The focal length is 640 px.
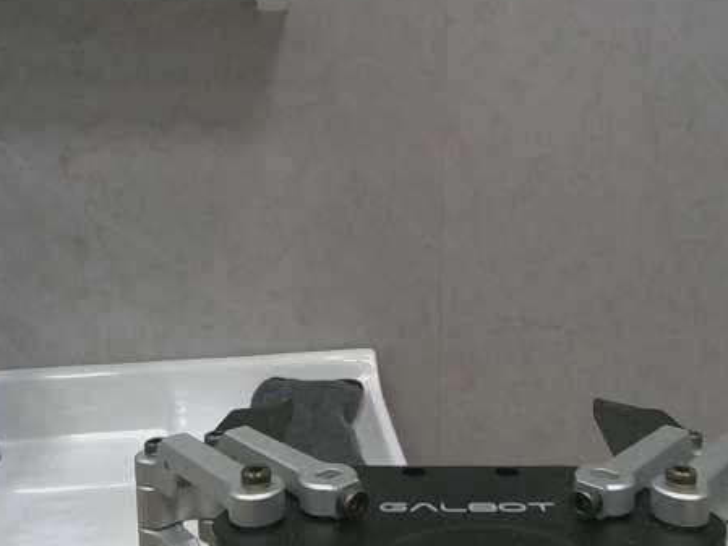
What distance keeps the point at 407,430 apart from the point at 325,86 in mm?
403

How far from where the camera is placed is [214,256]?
0.67 metres

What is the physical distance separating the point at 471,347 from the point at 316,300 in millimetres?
189

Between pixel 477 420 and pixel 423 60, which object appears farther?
pixel 477 420

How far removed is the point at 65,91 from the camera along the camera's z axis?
0.61 m

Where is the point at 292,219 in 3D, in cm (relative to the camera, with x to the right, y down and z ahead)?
(-7.4, -5.6, 66.8)

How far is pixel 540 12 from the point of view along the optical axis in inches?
25.06

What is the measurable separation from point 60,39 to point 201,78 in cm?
12.7

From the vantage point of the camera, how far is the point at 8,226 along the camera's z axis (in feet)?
2.08

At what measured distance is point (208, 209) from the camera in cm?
65.6

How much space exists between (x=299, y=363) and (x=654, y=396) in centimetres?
45.0

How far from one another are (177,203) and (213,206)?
3.5 cm

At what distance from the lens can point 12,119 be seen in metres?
0.61

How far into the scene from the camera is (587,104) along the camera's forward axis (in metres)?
0.67

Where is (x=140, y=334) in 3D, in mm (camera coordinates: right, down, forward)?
(-233, 64, 681)

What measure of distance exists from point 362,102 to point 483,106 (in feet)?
0.42

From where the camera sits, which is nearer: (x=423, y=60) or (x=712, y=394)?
(x=423, y=60)

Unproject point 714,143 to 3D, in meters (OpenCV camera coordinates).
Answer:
(0.401, -0.149, 0.692)

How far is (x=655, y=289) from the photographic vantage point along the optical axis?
2.411 ft

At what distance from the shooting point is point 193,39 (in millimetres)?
611
